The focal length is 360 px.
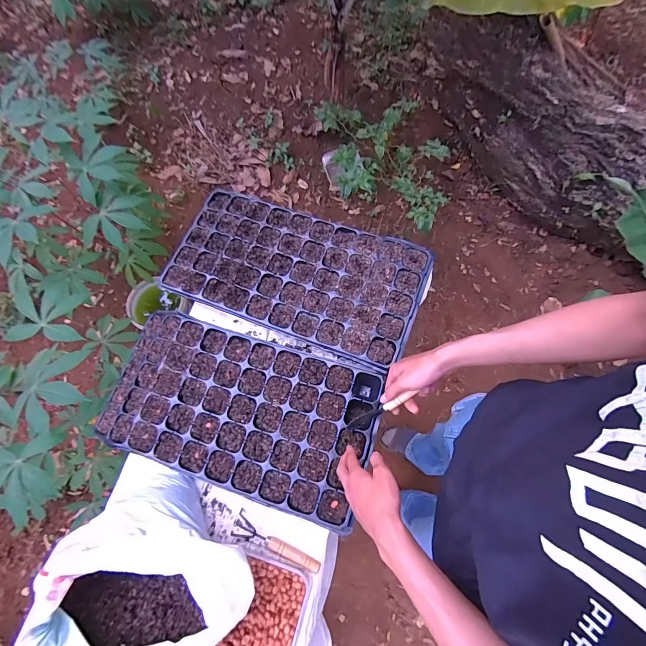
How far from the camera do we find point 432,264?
2.421 feet

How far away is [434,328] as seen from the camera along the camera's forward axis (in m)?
1.566

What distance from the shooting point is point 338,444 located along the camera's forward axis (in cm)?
62.6

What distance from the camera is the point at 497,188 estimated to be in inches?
70.30

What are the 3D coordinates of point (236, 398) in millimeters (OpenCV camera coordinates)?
(-161, 140, 668)

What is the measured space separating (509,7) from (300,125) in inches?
41.62

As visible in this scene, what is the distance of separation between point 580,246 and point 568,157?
429 mm

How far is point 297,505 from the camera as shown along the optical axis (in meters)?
0.599

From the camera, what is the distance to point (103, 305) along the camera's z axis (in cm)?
151.6

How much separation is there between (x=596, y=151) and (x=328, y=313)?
151.6 centimetres

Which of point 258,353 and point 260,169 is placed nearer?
point 258,353

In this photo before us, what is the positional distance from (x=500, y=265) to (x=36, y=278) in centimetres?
189.6

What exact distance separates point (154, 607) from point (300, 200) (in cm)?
160.1

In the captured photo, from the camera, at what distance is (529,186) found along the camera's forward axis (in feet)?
5.591

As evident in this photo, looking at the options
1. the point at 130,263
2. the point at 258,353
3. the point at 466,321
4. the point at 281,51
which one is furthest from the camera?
the point at 281,51

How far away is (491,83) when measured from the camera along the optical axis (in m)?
1.616

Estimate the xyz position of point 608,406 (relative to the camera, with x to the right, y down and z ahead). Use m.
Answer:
(0.244, 0.071, 0.307)

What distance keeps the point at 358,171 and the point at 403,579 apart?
986 millimetres

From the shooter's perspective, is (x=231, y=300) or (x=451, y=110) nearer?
(x=231, y=300)

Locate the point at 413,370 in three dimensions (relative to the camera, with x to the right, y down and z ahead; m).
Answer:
(0.137, 0.072, 0.546)

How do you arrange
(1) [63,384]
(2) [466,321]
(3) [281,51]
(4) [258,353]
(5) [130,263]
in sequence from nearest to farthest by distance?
1. (4) [258,353]
2. (1) [63,384]
3. (5) [130,263]
4. (2) [466,321]
5. (3) [281,51]

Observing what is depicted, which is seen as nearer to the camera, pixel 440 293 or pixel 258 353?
pixel 258 353

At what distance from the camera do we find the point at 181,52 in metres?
1.973
